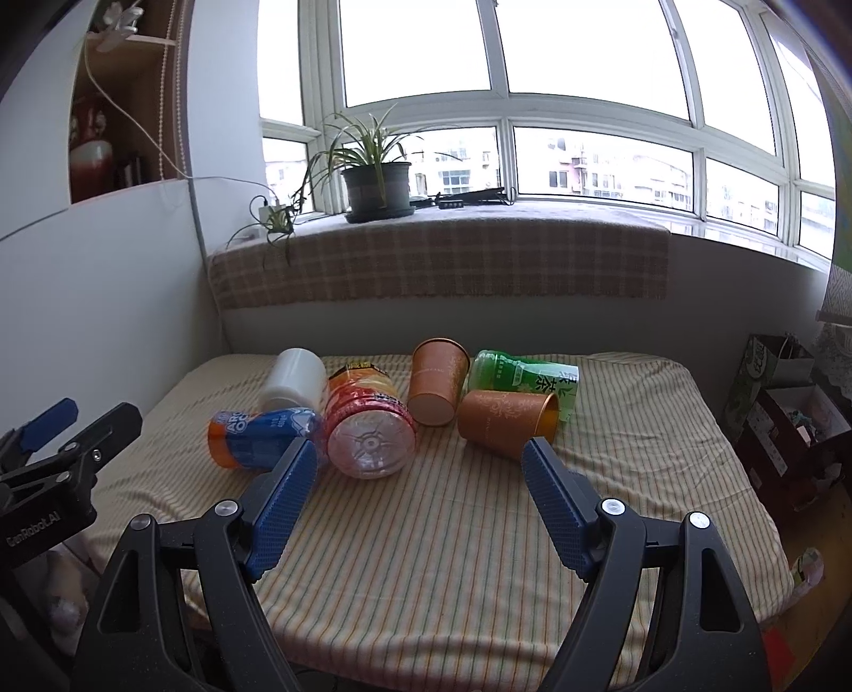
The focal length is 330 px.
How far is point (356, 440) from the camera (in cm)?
26.5
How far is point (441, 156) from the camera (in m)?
1.109
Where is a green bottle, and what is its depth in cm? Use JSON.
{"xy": [498, 371], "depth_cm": 33.4}
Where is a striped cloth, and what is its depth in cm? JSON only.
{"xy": [424, 577], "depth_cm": 20.0}
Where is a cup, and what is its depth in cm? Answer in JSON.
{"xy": [501, 421], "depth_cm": 27.5}
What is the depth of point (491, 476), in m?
0.280
